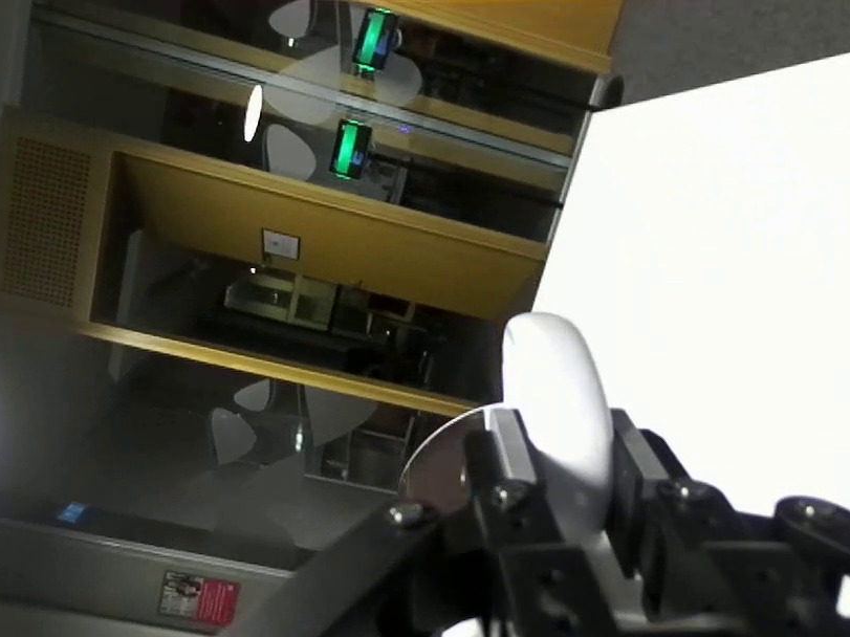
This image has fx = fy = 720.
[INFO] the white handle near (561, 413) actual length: 5.5 cm.
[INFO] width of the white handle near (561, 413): 1.9 cm.
